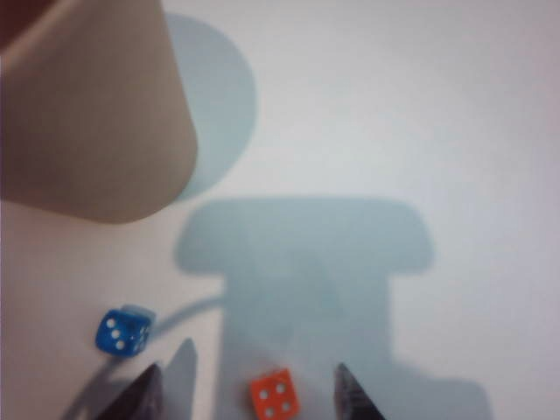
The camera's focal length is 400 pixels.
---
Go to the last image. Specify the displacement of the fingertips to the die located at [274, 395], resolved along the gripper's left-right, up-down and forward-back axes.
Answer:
0.6 centimetres right / 2.4 centimetres down / 0.8 centimetres forward
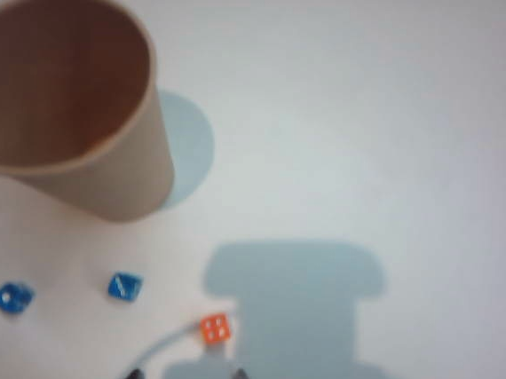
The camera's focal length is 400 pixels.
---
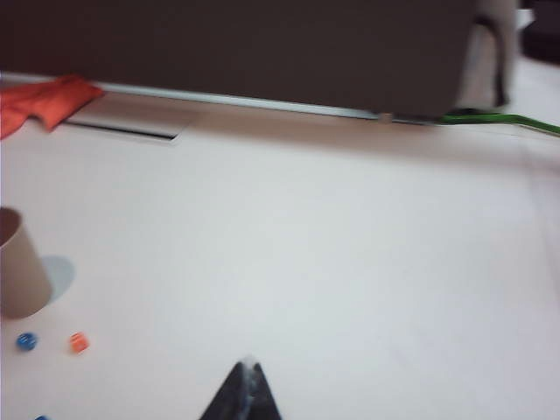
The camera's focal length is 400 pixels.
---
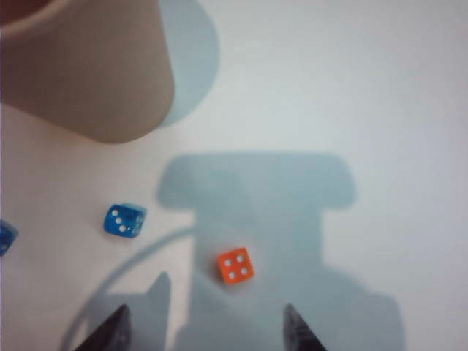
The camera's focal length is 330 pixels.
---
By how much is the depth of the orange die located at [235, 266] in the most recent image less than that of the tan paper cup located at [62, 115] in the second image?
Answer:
6.4 centimetres
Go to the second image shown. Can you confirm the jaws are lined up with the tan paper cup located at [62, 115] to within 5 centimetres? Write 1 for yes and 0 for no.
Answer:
0
